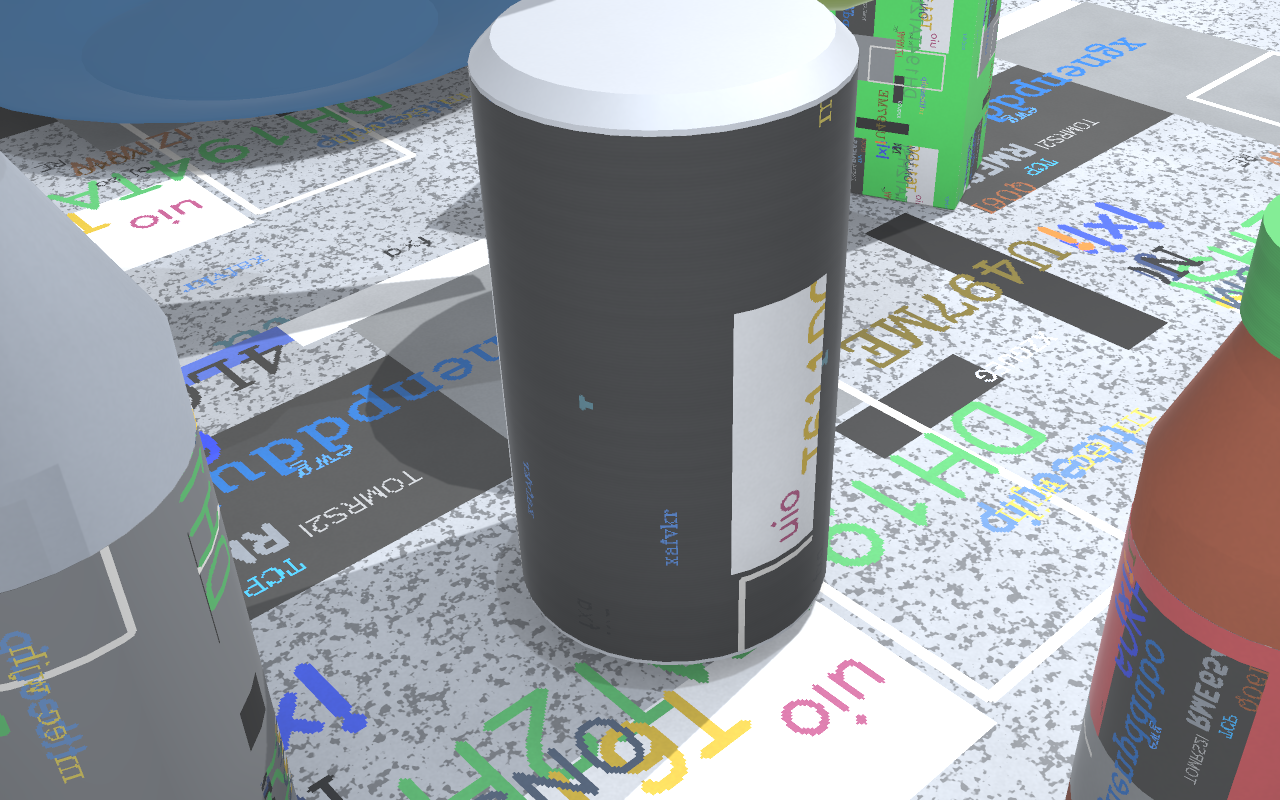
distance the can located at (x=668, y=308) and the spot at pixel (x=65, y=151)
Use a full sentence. Between the can located at (x=668, y=308) and the spot at pixel (x=65, y=151), the distance is 34.5 cm.
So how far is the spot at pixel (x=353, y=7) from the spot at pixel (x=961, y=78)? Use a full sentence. The distance separating the spot at pixel (x=353, y=7) and the spot at pixel (x=961, y=78) is roughly 29.5 cm.
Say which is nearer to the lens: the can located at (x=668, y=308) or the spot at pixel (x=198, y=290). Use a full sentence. Between the can located at (x=668, y=308) and the spot at pixel (x=198, y=290), the lens is nearest to the can located at (x=668, y=308).
